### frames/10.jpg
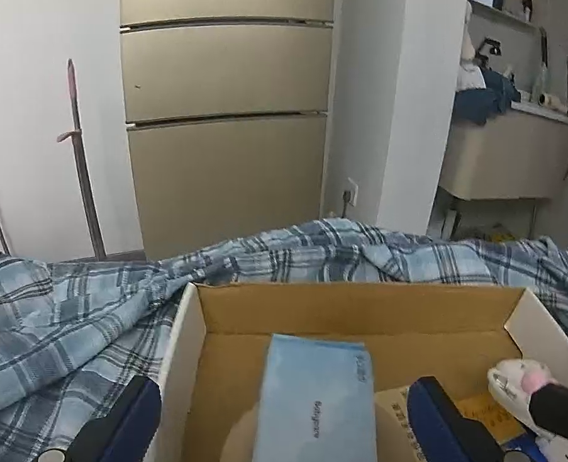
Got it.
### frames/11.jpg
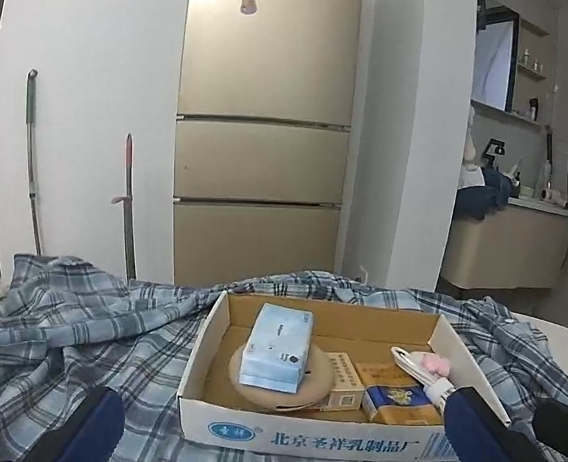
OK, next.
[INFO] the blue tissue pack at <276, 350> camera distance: 26 cm
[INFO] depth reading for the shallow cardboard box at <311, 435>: 23 cm
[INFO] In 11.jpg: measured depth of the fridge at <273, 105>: 110 cm
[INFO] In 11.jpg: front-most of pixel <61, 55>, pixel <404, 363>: Pixel <404, 363>
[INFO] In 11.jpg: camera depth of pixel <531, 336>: 38 cm
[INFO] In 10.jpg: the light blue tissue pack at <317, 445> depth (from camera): 11 cm
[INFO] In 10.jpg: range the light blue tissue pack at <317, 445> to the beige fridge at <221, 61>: 92 cm
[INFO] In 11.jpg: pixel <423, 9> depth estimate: 118 cm
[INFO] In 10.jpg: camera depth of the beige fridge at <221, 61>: 87 cm
